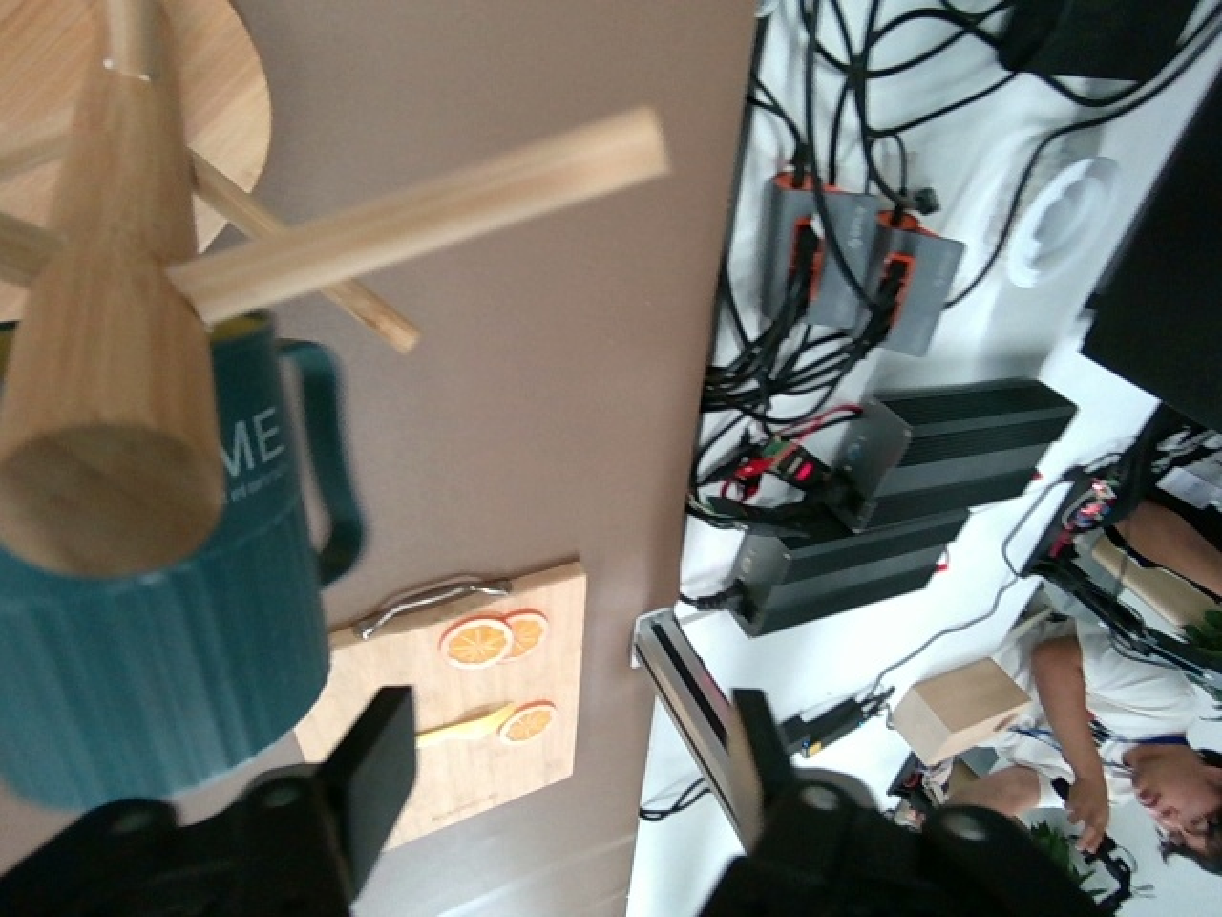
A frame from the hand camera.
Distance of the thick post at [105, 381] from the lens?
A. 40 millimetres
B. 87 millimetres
B
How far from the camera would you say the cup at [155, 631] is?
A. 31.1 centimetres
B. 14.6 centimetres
B
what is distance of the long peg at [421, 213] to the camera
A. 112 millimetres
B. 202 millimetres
A
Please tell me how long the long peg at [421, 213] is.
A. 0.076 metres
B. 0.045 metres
A
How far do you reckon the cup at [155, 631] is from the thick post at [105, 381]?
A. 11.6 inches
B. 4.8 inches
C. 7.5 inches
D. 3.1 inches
D
